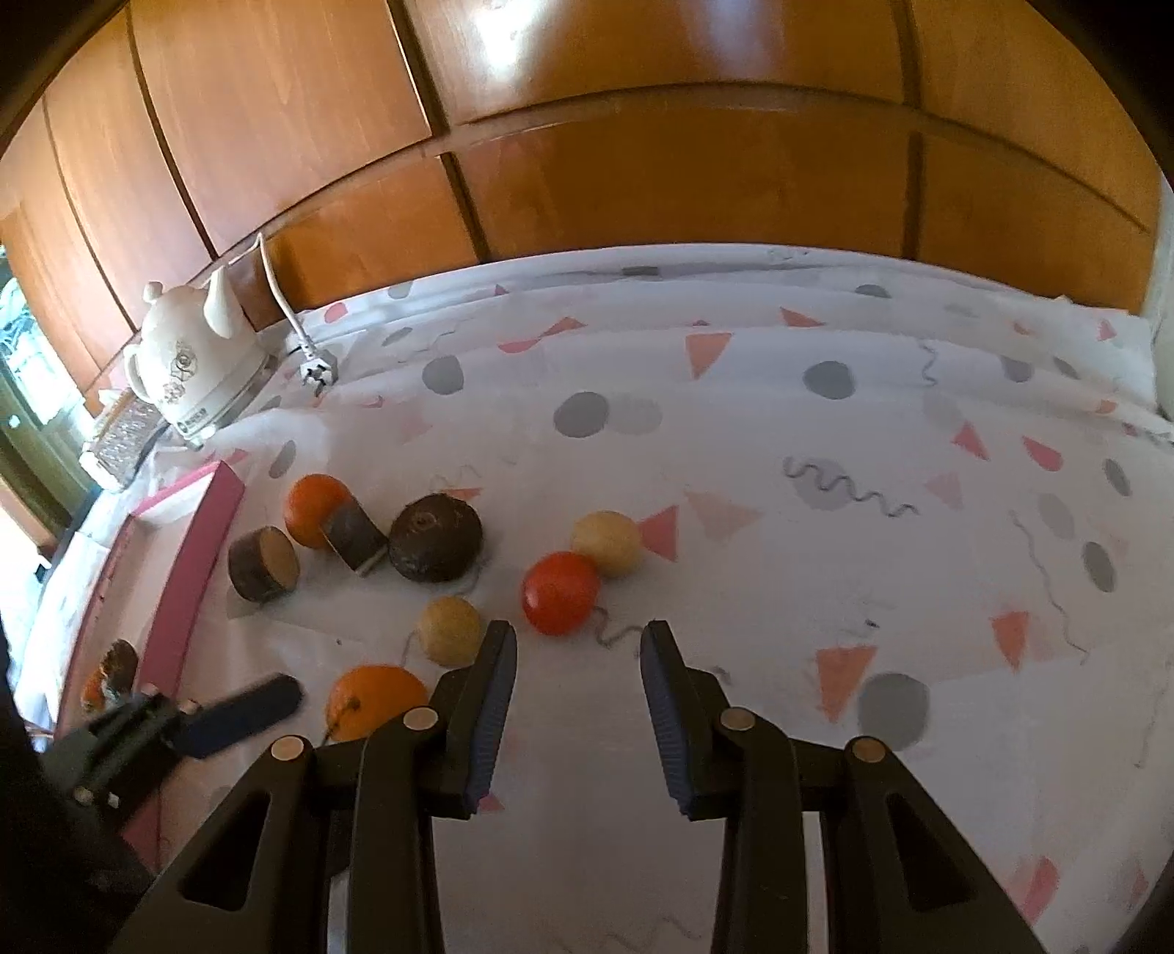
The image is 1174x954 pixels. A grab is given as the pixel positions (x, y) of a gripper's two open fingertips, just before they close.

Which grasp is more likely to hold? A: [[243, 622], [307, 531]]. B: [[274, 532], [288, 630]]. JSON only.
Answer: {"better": "B", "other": "blocked"}

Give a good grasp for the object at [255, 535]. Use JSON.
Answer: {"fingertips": [[241, 599], [307, 580]]}

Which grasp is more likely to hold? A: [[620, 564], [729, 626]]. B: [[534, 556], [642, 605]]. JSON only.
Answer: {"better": "B", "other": "finger_hits_object"}

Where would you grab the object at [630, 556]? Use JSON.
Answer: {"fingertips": [[539, 549], [634, 611]]}

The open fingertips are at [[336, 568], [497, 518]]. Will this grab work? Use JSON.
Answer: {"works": true}

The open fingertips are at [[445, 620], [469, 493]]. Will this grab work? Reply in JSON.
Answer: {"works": false, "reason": "blocked"}

